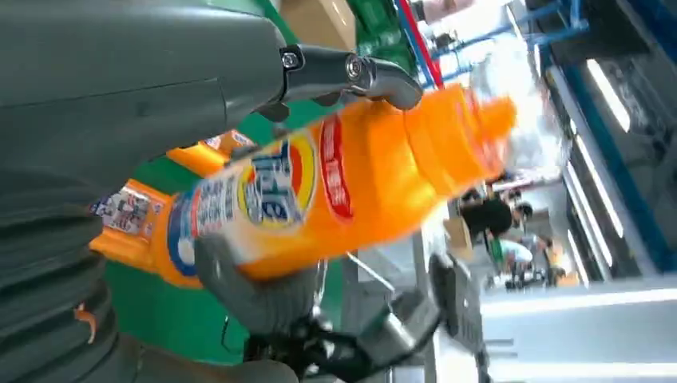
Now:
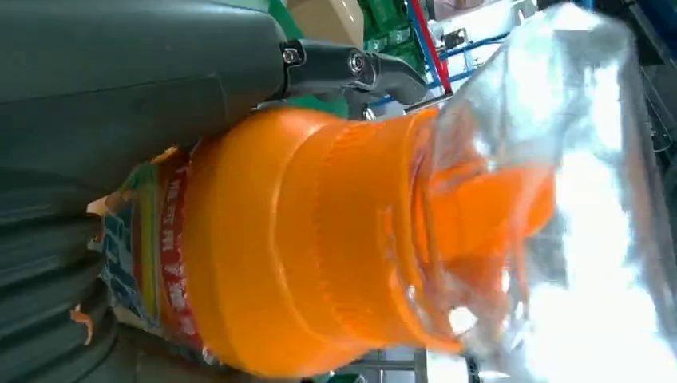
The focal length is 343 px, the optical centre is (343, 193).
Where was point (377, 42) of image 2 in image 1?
[369, 46]
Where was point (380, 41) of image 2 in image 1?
[372, 45]
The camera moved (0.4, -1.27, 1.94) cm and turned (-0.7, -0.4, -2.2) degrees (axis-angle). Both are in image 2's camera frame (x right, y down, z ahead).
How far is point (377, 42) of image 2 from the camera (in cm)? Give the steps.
In image 1: (369, 46)
Lens distortion: small
Without the rotation = (369, 46) rotated by (0.7, 0.4, 2.2) degrees = (377, 42)
Shift in x = 377 − 377 = 0 px, too small to triangulate
Depth by eye ≈ 268.4 cm
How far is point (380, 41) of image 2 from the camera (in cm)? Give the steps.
In image 1: (372, 45)
Lens distortion: small
Without the rotation = (372, 45) rotated by (0.7, 0.4, 2.2) degrees = (380, 41)
Shift in x = 380 − 380 = 0 px, too small to triangulate
Depth by eye ≈ 268.6 cm
